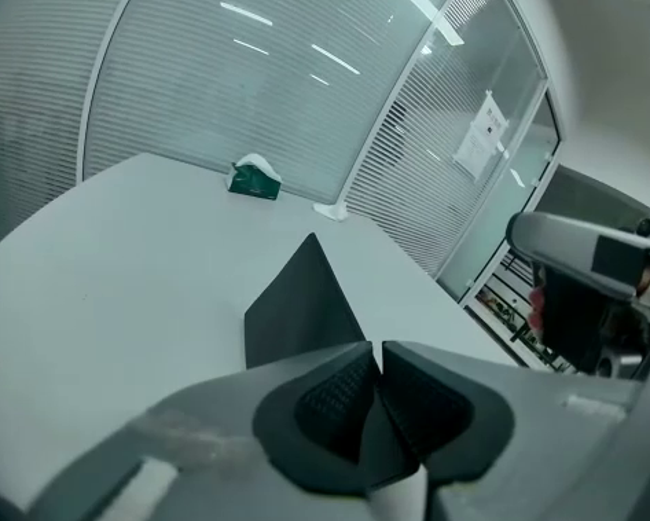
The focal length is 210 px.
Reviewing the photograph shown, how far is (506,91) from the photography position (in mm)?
693

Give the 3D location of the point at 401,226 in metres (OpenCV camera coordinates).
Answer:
(0.436, -0.193, 1.111)

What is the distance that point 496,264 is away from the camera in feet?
5.809

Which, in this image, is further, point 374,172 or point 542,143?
point 542,143

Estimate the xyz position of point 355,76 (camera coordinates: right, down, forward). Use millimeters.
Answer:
(84, -694, 600)

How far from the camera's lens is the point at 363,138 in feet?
2.506

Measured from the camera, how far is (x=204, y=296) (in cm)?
27.9

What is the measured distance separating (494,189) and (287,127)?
1.425 meters

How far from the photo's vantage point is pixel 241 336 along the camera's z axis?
0.818ft

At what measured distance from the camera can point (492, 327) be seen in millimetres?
1902

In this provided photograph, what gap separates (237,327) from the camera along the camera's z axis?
0.845ft

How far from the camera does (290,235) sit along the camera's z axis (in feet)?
1.718

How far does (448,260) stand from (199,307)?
65.25 inches

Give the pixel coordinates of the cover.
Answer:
[300, 307]

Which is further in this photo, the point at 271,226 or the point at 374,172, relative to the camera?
the point at 374,172

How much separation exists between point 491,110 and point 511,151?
0.417m

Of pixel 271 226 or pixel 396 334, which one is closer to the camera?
pixel 396 334

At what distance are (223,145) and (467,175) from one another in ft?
4.296
